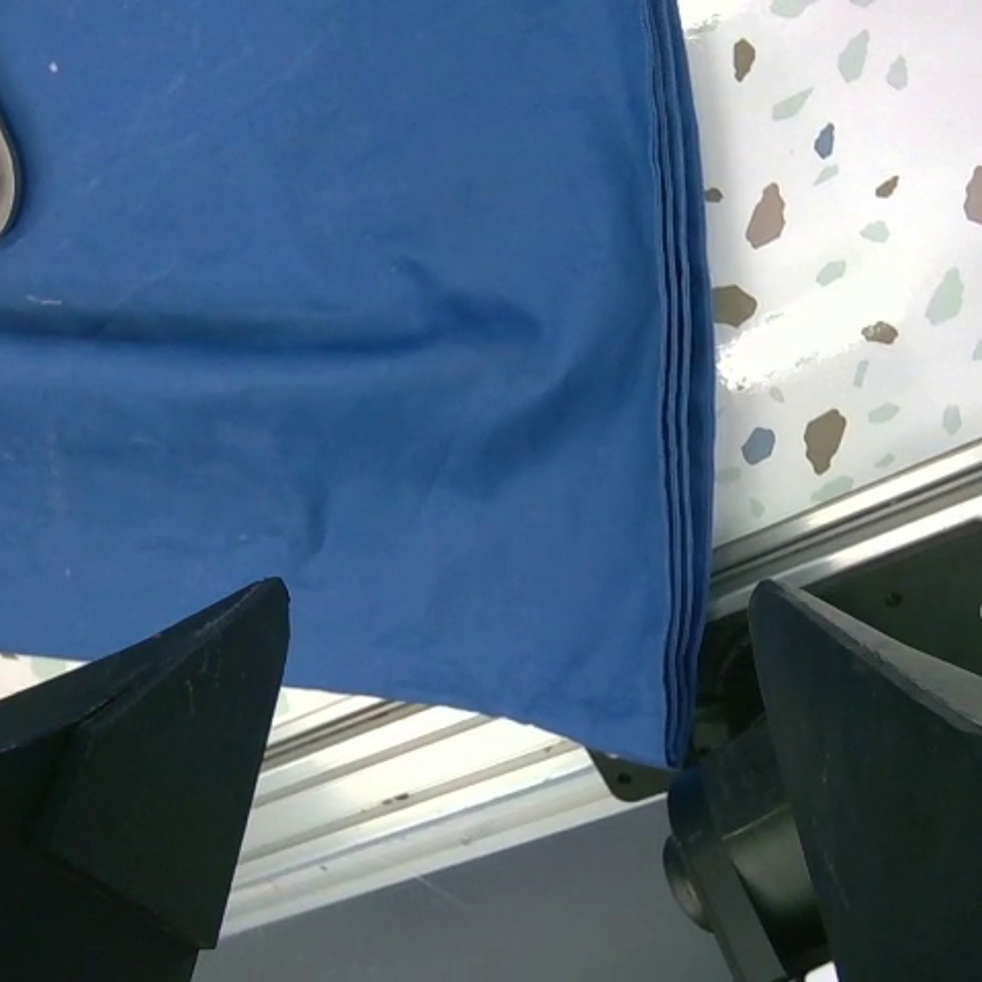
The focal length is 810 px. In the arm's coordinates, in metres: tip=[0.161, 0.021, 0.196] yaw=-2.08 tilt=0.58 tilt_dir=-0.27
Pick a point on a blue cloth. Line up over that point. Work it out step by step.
Blue cloth: pixel (334, 316)
Spot straight below the gripper: (590, 407)
Error right in the image: about -0.104 m
Error up in the image: about 0.034 m
Image right, in the arm's axes = (cos(yaw), sin(yaw)) = (cos(-2.08), sin(-2.08)) = (-0.487, -0.873)
Image up, in the arm's axes = (-sin(yaw), cos(yaw)) = (0.873, -0.487)
Move = error right * image right + error up * image up = -0.104 * (-0.487, -0.873) + 0.034 * (0.873, -0.487) = (0.080, 0.074) m
New position = tip + move = (0.161, 0.021) + (0.080, 0.074) = (0.241, 0.095) m
Distance to move = sqrt(0.080^2 + 0.074^2) = 0.109 m
Lined up before moving (within 0.02 m)? 0.109 >= 0.02, so no
